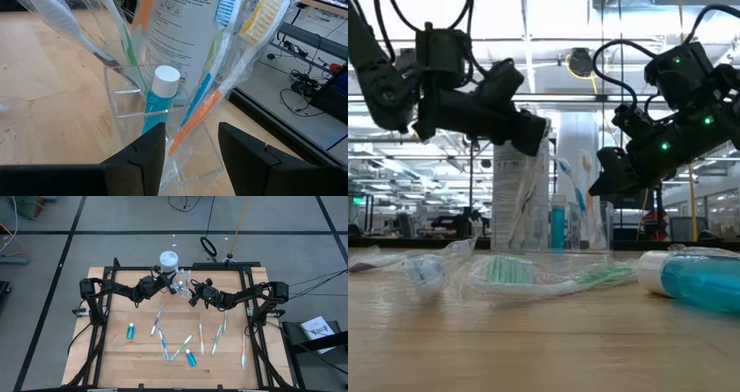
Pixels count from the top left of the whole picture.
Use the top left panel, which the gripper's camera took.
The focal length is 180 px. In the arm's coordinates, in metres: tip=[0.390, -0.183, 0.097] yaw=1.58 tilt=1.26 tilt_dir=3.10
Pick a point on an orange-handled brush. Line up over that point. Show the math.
Orange-handled brush: pixel (198, 112)
Going straight down, the gripper lands at: (171, 192)
Gap right in the image ≈ 0.009 m
Gap up in the image ≈ 0.025 m
Image right, in the arm's axes = (cos(yaw), sin(yaw)) = (cos(1.58), sin(1.58)) = (-0.009, 1.000)
Image up, in the arm's axes = (-sin(yaw), cos(yaw)) = (-1.000, -0.009)
Move = gap right × image right + gap up × image up = 0.009 × (-0.009, 1.000) + 0.025 × (-1.000, -0.009) = (-0.025, 0.009) m
Goal = tip + move = (0.390, -0.183) + (-0.025, 0.009) = (0.365, -0.174) m
Distance to move = √((-0.025)² + 0.009²) = 0.027 m
Lined up before moving (within 0.02 m)? 0.027 ≥ 0.02, so no
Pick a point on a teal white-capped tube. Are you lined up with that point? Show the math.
Teal white-capped tube: pixel (161, 98)
Going straight down, the gripper lands at: (171, 192)
Gap right in the image ≈ -0.021 m
Gap up in the image ≈ 0.048 m
Image right, in the arm's axes = (cos(yaw), sin(yaw)) = (cos(1.58), sin(1.58)) = (-0.009, 1.000)
Image up, in the arm's axes = (-sin(yaw), cos(yaw)) = (-1.000, -0.009)
Move = gap right × image right + gap up × image up = -0.021 × (-0.009, 1.000) + 0.048 × (-1.000, -0.009) = (-0.048, -0.021) m
Goal = tip + move = (0.390, -0.183) + (-0.048, -0.021) = (0.342, -0.204) m
Distance to move = √((-0.048)² + (-0.021)²) = 0.052 m
Lined up (within 0.02 m)? 0.052 ≥ 0.02, so no
